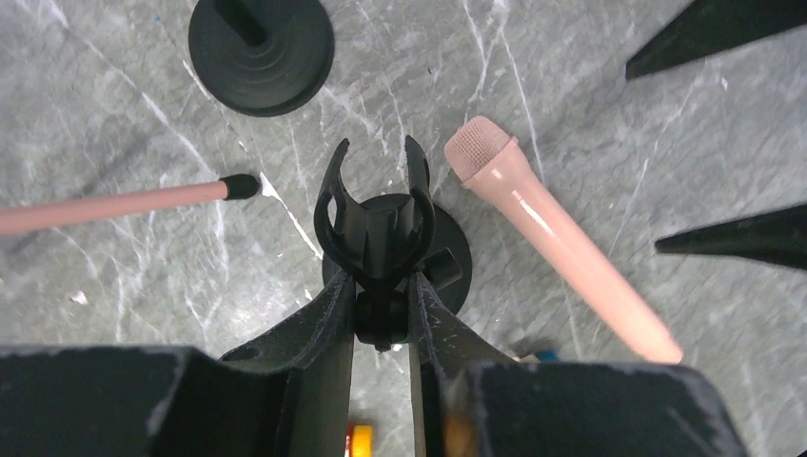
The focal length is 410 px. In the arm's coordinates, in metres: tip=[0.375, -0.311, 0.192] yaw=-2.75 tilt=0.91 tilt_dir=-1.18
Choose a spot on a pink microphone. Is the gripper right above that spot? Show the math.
Pink microphone: pixel (485, 157)
Spot straight below the gripper: (385, 279)
Gap right in the image ≈ 0.061 m
Gap up in the image ≈ 0.071 m
Image right, in the arm's axes = (cos(yaw), sin(yaw)) = (cos(-2.75), sin(-2.75)) = (-0.924, -0.382)
Image up, in the arm's axes = (-sin(yaw), cos(yaw)) = (0.382, -0.924)
Move = gap right · image right + gap up · image up = 0.061 · (-0.924, -0.382) + 0.071 · (0.382, -0.924) = (-0.029, -0.089) m
Target = tip + move = (0.375, -0.311) + (-0.029, -0.089) = (0.346, -0.400) m
Distance to move = √((-0.029)² + (-0.089)²) = 0.094 m
Lined up (within 0.02 m)? 0.094 ≥ 0.02, so no
